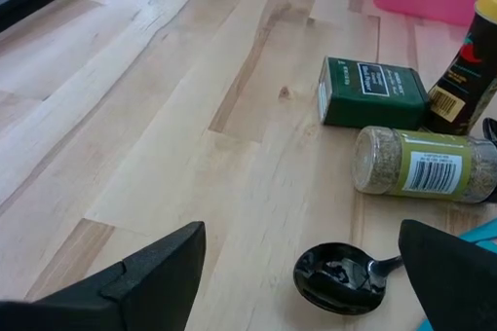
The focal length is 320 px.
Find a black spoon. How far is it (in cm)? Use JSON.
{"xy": [340, 276], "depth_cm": 15.9}
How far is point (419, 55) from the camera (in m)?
0.351
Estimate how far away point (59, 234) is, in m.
0.183
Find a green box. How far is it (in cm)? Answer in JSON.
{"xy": [372, 93], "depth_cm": 24.4}
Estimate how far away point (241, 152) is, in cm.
23.6
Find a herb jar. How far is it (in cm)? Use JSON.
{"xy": [468, 169], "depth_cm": 19.6}
